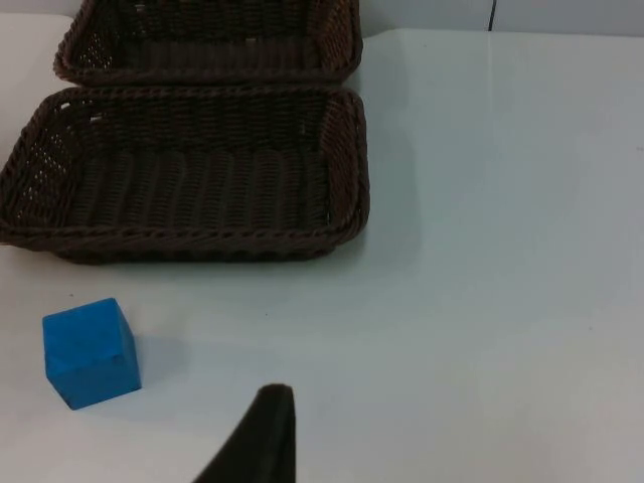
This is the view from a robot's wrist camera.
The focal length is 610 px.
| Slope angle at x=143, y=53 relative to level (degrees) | 1 |
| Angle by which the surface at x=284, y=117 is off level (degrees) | 77 |
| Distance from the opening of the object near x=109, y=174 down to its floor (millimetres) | 51 |
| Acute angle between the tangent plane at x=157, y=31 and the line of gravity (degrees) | 16 |
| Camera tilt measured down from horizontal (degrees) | 48 |
